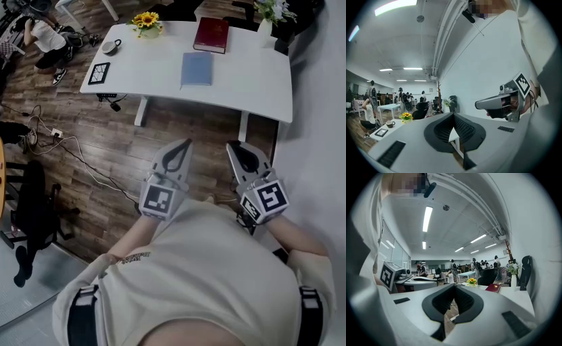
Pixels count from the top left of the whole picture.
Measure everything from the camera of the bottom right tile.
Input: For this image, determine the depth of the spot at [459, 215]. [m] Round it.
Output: 2.12 m
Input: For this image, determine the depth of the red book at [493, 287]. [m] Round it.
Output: 0.53 m
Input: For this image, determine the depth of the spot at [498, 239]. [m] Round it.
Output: 3.68 m
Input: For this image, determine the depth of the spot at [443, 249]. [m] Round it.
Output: 5.19 m
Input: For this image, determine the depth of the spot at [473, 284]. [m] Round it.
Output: 0.80 m
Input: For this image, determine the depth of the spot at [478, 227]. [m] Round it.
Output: 2.95 m
